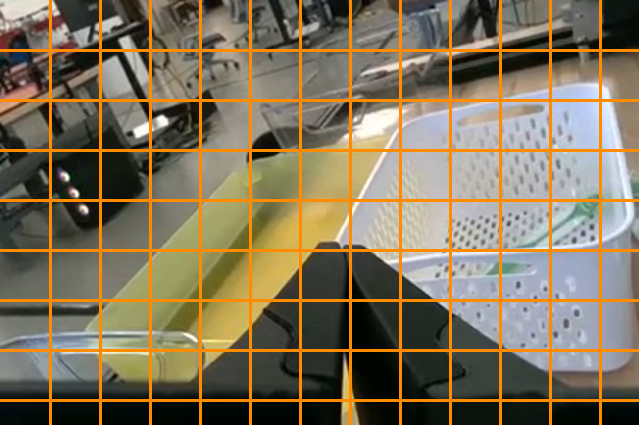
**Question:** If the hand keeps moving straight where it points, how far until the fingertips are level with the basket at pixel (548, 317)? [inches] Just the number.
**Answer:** 5.0

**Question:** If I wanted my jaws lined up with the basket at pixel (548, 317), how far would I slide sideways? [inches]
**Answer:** right by 4.3

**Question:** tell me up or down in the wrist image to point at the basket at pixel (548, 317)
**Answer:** down

